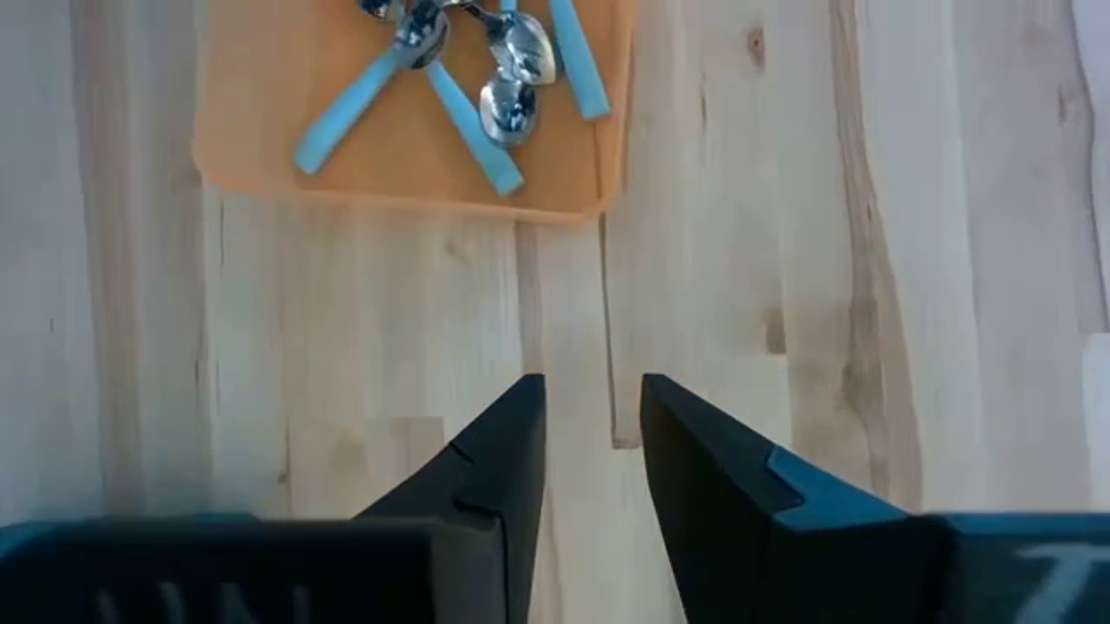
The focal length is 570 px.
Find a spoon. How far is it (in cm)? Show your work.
Location: (507, 97)
Edges: (490, 138), (523, 83)
Size in the image = √((523 - 490)² + (138 - 83)²) = 64 px
True size ≈ 3.3 cm
Distance from the camera = focal length · true size / size in the image = 570 · 3.3 / 64 = 29.4 cm
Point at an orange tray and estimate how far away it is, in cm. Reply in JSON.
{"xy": [290, 51], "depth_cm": 31.2}
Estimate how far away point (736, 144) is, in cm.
28.4
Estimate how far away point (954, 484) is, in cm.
26.9
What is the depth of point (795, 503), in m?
0.062
